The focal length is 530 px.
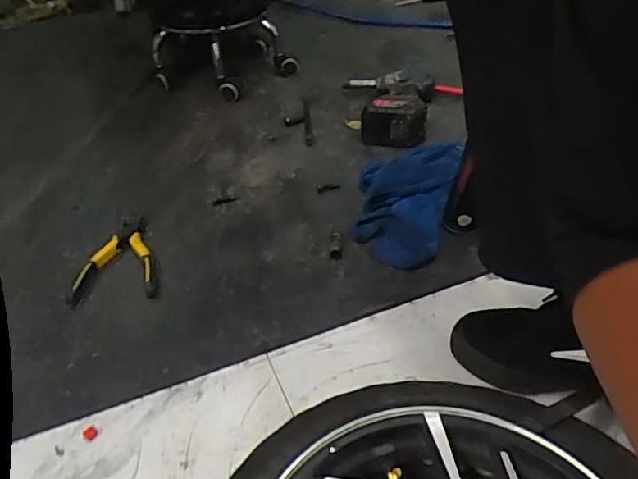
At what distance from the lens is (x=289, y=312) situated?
0.705m

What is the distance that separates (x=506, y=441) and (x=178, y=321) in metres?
0.425

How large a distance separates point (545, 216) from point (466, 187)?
0.445ft

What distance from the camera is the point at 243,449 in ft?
1.860

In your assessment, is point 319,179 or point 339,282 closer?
point 339,282

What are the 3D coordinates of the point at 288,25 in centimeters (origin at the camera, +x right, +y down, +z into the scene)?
(-8.1, -56.7, 140.3)

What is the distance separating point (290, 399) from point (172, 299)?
22.8 centimetres

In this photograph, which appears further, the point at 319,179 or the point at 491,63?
the point at 319,179

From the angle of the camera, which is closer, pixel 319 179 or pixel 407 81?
pixel 319 179

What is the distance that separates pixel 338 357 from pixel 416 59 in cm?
91.8

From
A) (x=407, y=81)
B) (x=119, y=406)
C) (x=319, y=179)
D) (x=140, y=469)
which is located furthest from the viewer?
(x=407, y=81)

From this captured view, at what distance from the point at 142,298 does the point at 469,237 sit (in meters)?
0.485

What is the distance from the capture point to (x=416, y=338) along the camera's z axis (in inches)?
26.46

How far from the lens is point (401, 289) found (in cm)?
73.2

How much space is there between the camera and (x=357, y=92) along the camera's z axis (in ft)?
3.813

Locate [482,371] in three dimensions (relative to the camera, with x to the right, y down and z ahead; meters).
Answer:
(0.187, 0.151, 0.608)

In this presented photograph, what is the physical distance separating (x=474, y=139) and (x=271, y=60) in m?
0.747

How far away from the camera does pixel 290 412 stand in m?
0.601

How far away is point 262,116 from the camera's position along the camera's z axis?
3.615ft

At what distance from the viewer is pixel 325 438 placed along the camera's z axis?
469 millimetres

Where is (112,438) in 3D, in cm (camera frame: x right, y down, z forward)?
(-22.4, 21.6, 57.7)

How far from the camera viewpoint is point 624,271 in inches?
9.83

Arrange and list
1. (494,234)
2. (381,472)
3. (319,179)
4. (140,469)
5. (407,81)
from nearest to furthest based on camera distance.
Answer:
1. (381,472)
2. (140,469)
3. (494,234)
4. (319,179)
5. (407,81)
